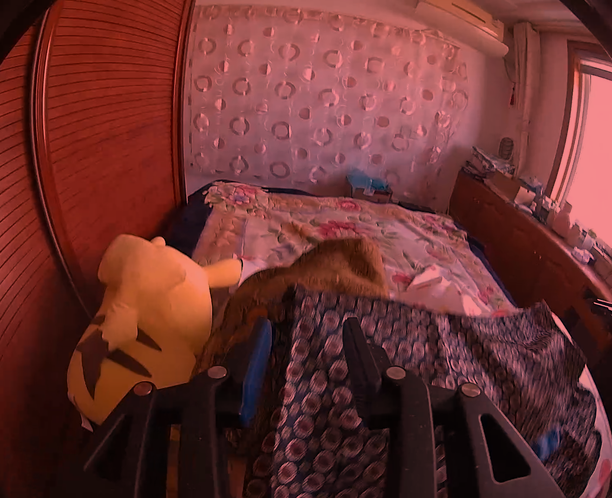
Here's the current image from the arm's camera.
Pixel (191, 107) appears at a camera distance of 1.51 meters.
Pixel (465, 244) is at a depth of 1.08 meters.
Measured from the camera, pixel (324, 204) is 1.19 meters away.
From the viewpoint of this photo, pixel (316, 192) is 1.88 meters away.
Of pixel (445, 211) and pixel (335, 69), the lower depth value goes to pixel (335, 69).
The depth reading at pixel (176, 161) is 0.89 meters.
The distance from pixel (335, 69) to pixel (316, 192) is 0.94 meters.
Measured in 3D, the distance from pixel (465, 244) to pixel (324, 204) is 0.73 meters.
